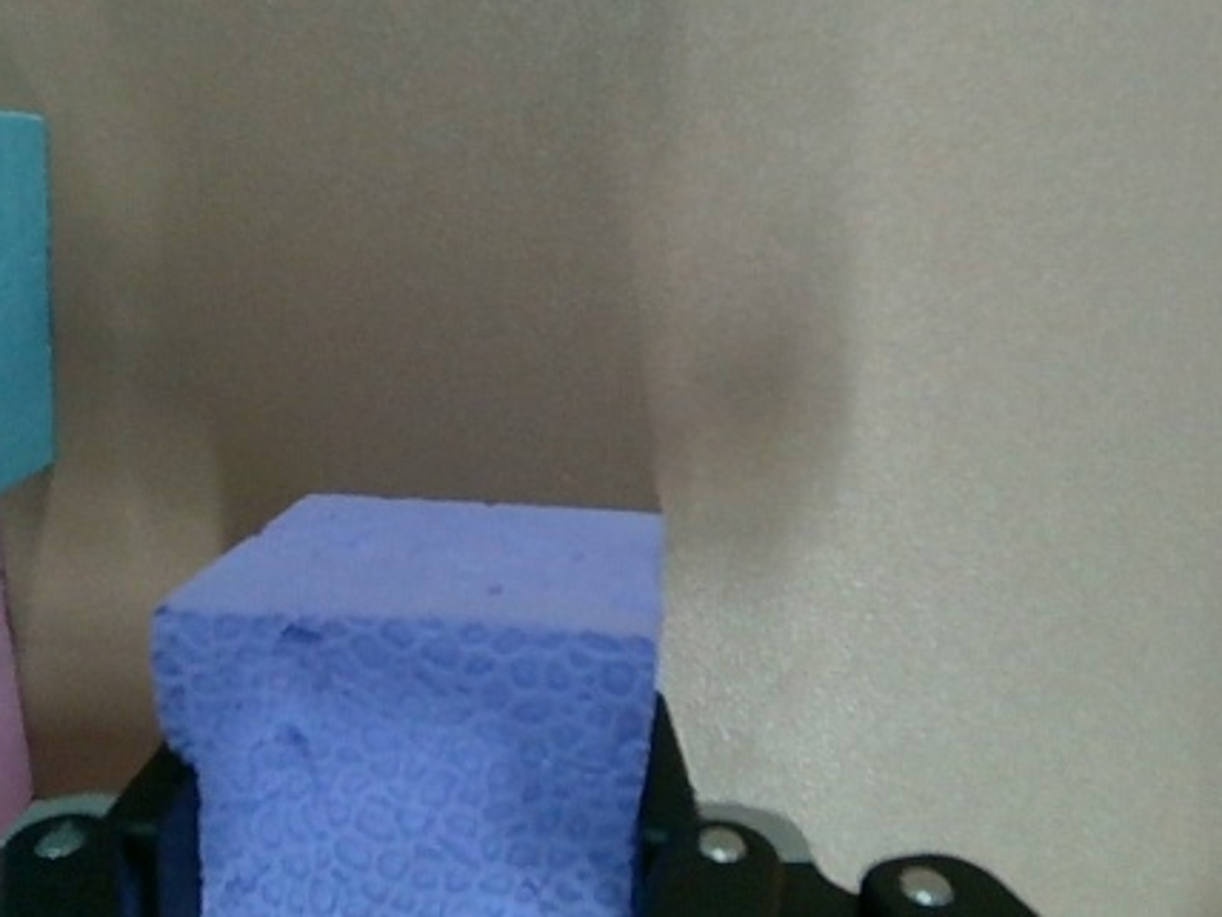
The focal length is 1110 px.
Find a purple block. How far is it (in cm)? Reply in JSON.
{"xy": [406, 687], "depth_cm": 12.4}
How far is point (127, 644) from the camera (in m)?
0.19
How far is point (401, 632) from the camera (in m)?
0.12
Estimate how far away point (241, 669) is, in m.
0.13
